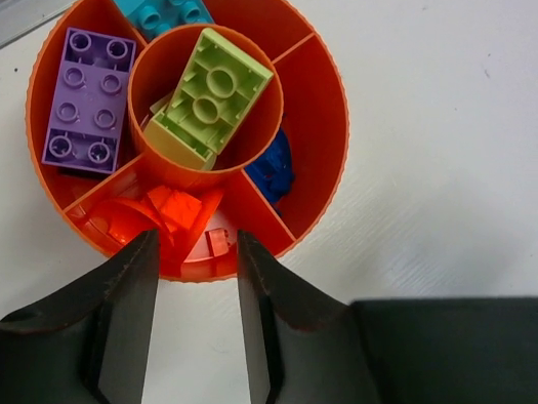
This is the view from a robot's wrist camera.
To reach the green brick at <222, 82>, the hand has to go right.
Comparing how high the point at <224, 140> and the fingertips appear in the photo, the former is higher.
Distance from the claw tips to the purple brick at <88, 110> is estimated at 0.078 m.
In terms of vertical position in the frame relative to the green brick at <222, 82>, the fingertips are further down.
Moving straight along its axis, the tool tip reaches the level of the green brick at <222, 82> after 0.059 m.
